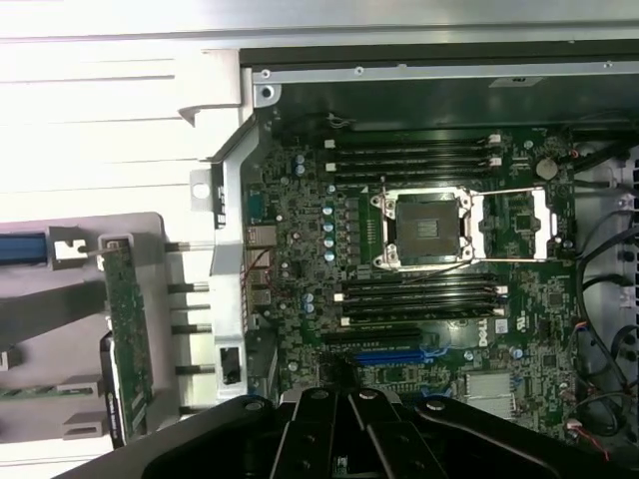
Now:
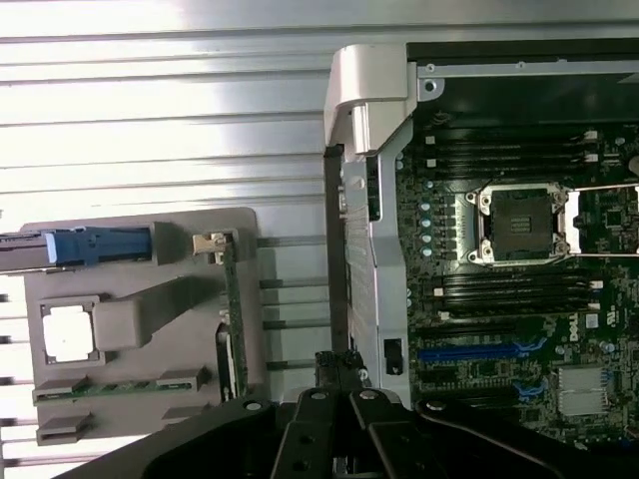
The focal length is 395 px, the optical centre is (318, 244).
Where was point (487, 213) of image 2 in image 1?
[392, 217]
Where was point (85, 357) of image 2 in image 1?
out of view
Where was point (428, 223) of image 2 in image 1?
[331, 227]
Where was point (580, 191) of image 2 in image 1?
[484, 195]
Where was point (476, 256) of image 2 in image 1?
[382, 261]
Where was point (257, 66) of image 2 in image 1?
[164, 70]
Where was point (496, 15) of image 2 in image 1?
[406, 17]
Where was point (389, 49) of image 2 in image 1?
[222, 55]
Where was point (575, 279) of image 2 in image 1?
[483, 284]
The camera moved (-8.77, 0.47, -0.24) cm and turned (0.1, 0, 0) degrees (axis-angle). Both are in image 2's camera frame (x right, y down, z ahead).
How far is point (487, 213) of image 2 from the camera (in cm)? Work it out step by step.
Match in image 1: (392, 217)
Lens distortion: small
With the camera's turn undone = (392, 217) rotated by (-0.1, 0, 0) degrees = (392, 218)
Parallax in x = 392 − 487 = -95 px
Pixels from centre = 392 − 318 = 74 px
Depth = (focal length × move right − pixels from centre × move ahead) / parallax = (395 × (-8.77) − 74 × (-0.24)) / (-95) = (-3464.15 − (-17.76)) / (-95) = -3446.39 / (-95) = 36.3 cm
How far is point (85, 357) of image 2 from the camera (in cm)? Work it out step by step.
Match in image 1: out of view, so can't triangulate
Depth ≈ 35.5 cm
